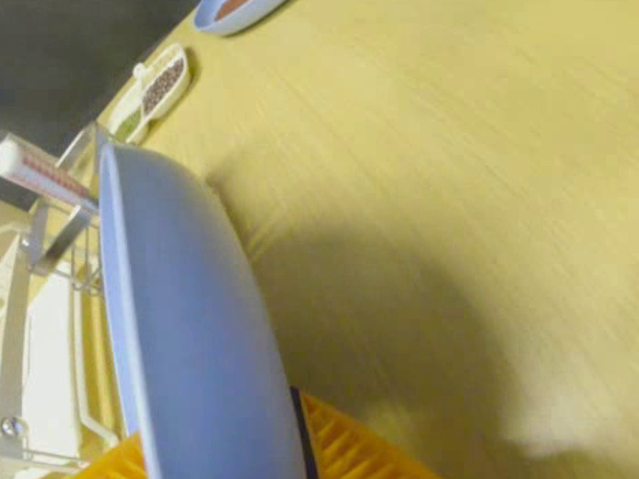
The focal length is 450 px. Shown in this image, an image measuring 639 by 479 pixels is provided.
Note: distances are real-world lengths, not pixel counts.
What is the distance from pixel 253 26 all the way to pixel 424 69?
228 mm

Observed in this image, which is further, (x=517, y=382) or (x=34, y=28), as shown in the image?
(x=34, y=28)

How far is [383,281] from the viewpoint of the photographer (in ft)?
0.641

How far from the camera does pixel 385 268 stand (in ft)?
0.649

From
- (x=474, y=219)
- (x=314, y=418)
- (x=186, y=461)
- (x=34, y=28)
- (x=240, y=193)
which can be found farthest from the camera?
(x=34, y=28)

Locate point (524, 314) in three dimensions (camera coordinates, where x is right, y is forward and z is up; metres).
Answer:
(0.075, 0.149, -0.031)

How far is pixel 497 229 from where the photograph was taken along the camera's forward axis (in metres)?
0.171

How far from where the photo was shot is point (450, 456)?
14.0 centimetres

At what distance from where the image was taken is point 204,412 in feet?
0.246

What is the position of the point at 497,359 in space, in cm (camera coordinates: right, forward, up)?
(6.5, 14.8, -4.9)

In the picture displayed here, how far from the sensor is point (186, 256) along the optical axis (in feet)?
0.314

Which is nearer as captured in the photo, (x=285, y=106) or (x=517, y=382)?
(x=517, y=382)

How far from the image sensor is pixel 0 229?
53.0cm

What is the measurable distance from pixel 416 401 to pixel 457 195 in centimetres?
10.0

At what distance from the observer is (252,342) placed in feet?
0.303

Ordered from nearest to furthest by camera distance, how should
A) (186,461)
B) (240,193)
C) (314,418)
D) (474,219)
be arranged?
(186,461) < (314,418) < (474,219) < (240,193)

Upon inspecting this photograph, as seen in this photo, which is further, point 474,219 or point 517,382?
point 474,219

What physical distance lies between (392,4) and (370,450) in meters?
0.310

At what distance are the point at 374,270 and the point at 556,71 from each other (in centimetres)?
14.2

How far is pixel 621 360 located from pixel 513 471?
2.17 inches

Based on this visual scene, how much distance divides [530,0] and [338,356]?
0.244 metres

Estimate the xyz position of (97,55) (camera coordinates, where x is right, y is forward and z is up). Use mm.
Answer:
(-433, 747, 426)

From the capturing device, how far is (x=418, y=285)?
0.183m
